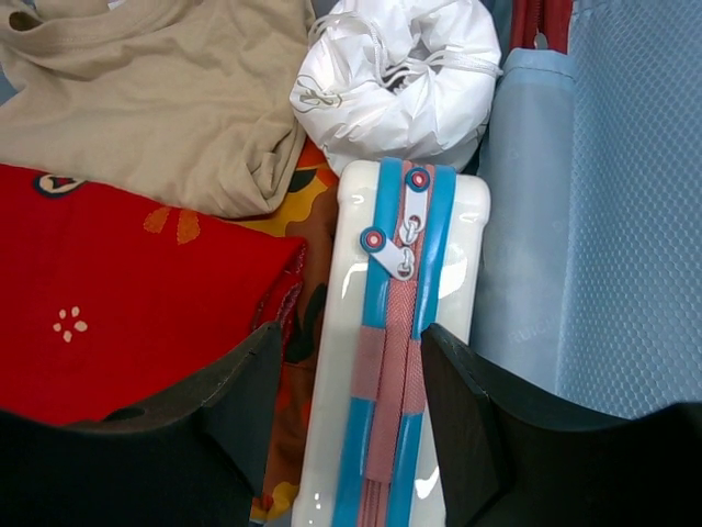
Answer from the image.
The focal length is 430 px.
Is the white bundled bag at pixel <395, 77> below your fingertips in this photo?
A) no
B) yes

A

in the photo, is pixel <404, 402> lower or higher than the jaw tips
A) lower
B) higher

A

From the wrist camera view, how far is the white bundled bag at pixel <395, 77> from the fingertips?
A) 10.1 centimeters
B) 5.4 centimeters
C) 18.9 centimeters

C

